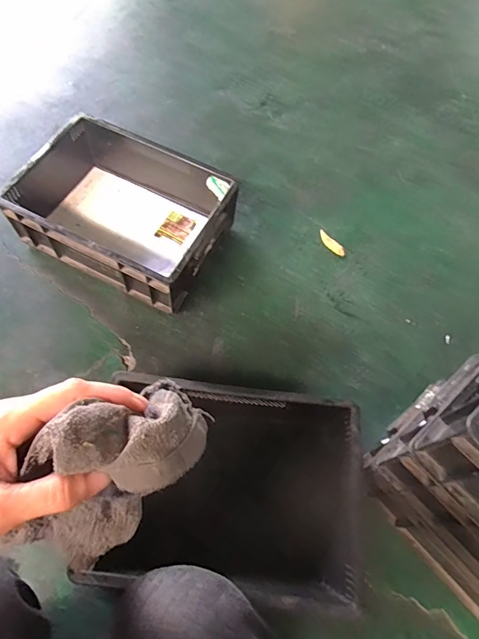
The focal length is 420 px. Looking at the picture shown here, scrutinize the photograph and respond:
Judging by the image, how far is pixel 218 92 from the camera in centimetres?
105.6

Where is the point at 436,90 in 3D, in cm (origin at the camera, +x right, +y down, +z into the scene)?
(51.0, -59.6, 112.5)

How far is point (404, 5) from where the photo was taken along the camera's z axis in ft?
4.473

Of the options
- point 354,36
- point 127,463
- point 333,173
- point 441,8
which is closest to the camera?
point 127,463

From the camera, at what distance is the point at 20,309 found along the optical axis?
2.410 feet

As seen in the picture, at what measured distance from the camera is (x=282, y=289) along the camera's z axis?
2.618 feet

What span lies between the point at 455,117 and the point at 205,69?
63.7 cm

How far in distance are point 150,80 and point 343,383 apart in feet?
2.959

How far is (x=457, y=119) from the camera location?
3.501 ft

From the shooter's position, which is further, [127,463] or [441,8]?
[441,8]

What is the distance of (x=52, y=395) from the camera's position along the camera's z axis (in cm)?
22.4

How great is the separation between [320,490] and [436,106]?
974 millimetres

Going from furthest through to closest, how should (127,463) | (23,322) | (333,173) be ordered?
(333,173)
(23,322)
(127,463)

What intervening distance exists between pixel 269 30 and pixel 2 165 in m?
0.833

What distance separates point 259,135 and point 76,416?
0.942 metres

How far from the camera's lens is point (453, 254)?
0.863 m

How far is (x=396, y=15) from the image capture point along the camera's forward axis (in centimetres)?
132.8

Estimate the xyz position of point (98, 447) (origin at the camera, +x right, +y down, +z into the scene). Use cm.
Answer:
(-7.0, 6.3, 20.5)

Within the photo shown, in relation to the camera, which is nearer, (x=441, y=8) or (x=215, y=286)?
(x=215, y=286)

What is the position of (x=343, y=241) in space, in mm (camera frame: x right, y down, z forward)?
(209, -158, 867)

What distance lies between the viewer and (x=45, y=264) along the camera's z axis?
0.777m

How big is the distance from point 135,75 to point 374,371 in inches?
37.20

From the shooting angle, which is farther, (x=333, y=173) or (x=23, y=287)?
(x=333, y=173)
